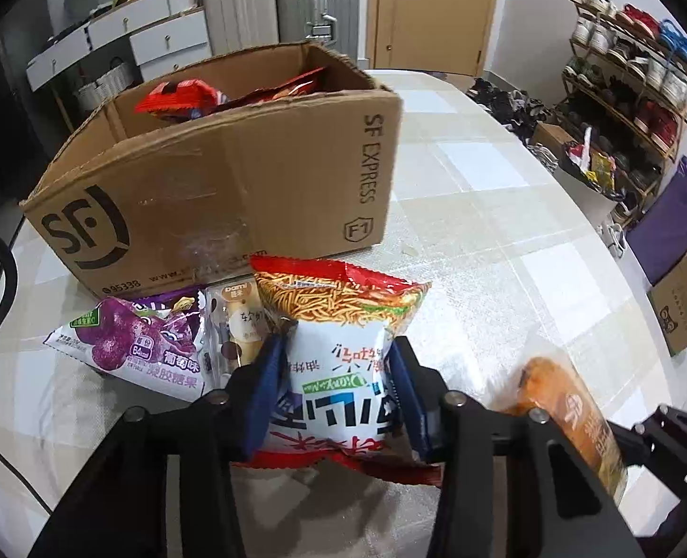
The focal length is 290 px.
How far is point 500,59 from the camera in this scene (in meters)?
2.000

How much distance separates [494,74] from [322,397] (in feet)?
11.067

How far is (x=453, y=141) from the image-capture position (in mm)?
250

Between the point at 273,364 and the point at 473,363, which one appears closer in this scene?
the point at 273,364

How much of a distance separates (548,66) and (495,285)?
9.177ft

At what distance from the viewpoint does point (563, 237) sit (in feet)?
0.620

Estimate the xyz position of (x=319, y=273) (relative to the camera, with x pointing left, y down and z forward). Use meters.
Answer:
(0.009, -0.002, 0.113)

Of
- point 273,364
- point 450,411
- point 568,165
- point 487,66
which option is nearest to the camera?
point 450,411

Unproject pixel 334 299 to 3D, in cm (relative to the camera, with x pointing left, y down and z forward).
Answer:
(0.3, 0.8, 10.5)

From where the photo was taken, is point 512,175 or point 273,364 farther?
point 512,175

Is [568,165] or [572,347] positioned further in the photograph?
[568,165]

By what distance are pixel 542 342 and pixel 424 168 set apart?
0.536 feet

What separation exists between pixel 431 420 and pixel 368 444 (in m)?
0.030

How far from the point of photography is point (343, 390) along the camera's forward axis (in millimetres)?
89

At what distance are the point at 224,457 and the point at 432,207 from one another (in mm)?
196

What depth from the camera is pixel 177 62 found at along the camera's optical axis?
1051mm

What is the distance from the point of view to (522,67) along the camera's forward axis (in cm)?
178.7

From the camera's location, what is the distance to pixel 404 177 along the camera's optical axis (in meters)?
0.217

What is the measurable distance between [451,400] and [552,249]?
0.183m

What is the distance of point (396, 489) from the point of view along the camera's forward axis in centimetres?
11.5

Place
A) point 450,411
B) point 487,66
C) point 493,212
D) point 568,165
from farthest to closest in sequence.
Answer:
point 487,66 → point 568,165 → point 493,212 → point 450,411

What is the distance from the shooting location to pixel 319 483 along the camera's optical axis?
11.6 cm

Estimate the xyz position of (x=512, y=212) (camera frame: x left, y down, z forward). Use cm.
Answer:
(-13.6, -5.2, 20.0)
